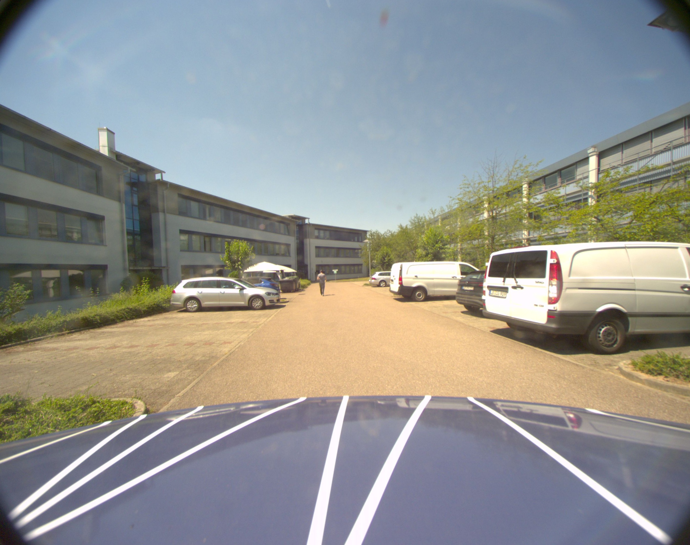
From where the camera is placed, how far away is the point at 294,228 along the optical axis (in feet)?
126

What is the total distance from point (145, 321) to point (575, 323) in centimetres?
1232

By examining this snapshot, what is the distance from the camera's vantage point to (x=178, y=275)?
2153cm

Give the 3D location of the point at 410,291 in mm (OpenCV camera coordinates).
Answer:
(2957, 758, 11183)

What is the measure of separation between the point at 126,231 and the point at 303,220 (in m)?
26.2

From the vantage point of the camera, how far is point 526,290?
171 inches

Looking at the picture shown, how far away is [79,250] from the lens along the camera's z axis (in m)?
14.3

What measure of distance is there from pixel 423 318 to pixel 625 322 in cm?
459

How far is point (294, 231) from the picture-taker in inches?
1503

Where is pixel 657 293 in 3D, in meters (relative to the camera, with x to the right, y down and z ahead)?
(5.13, 0.30, 3.99)

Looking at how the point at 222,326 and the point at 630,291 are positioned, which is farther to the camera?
the point at 222,326

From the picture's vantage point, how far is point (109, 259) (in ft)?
53.1

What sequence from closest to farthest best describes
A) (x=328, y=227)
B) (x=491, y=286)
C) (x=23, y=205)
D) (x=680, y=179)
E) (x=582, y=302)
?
(x=582, y=302) → (x=491, y=286) → (x=680, y=179) → (x=23, y=205) → (x=328, y=227)

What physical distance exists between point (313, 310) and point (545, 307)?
8.27 meters

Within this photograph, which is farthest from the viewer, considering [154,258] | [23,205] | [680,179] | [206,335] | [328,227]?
[328,227]

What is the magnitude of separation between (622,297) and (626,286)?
27cm

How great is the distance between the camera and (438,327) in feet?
22.1

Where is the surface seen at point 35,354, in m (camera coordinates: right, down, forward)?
(-6.90, 1.76, 5.38)

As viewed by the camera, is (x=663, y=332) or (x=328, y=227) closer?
(x=663, y=332)

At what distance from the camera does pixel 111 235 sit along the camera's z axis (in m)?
16.4

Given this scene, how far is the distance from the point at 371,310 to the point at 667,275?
7.60 m

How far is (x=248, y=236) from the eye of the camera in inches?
1154

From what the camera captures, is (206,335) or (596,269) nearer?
(596,269)
